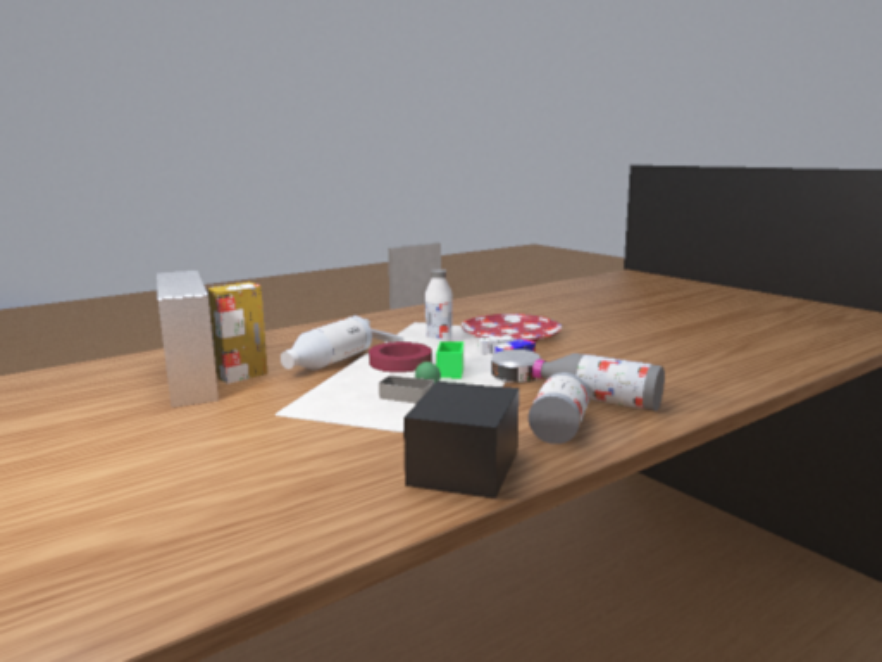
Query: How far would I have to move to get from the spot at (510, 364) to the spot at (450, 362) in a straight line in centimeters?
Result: About 10 cm.
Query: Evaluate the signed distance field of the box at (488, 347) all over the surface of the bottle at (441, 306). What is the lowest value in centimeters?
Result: About 7 cm.
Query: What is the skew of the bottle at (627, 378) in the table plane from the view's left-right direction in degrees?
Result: About 31 deg.
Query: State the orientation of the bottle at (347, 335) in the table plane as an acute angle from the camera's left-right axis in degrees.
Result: About 59 deg.
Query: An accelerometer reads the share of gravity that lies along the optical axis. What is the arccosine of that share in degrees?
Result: About 75 deg.
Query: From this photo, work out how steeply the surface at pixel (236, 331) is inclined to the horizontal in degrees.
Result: About 90 deg.
